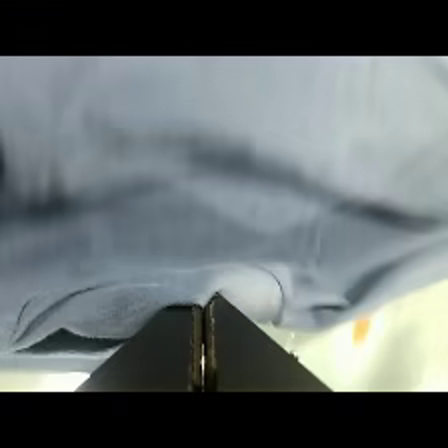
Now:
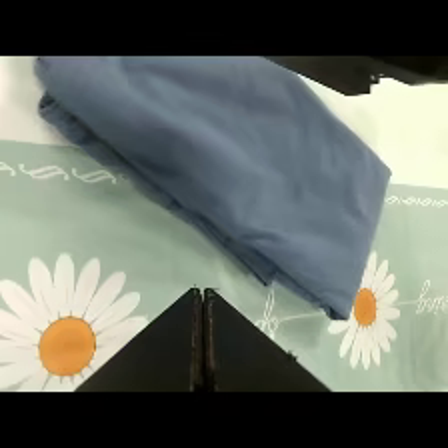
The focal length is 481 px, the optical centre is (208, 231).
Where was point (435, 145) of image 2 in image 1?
out of view
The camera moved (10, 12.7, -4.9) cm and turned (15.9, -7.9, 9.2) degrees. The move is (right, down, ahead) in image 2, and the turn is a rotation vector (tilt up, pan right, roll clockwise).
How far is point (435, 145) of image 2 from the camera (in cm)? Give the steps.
Match in image 1: out of view, so can't triangulate
Depth by eye ≈ 59.4 cm
